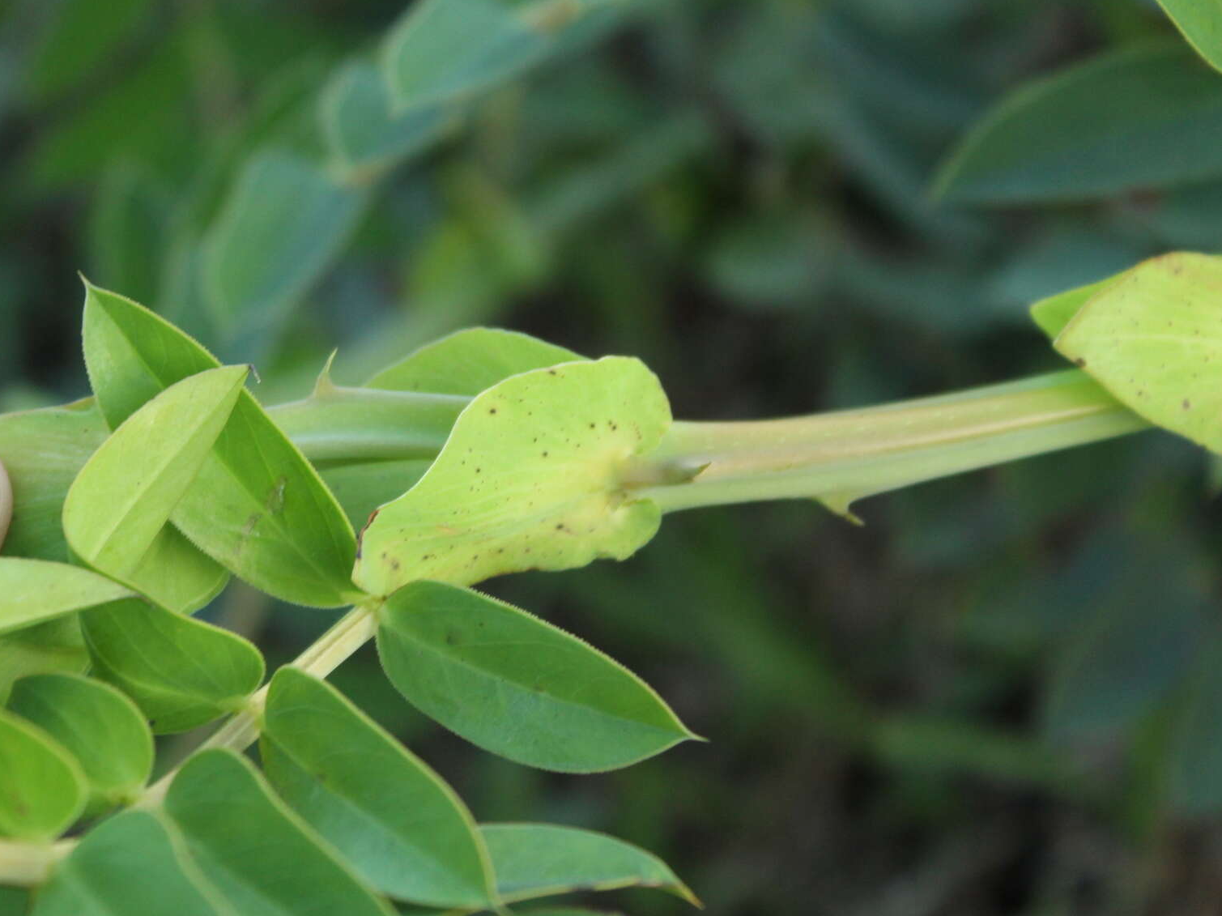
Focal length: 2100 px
From the image, the width of the yellowing leaf seen at (527, 481) is estimated at 23 millimeters.
In real life, the yellowing leaf seen at (527, 481) is about 43 millimeters long.
The estimated depth of the yellowing leaf seen at (527, 481) from the camera is 250 millimeters.
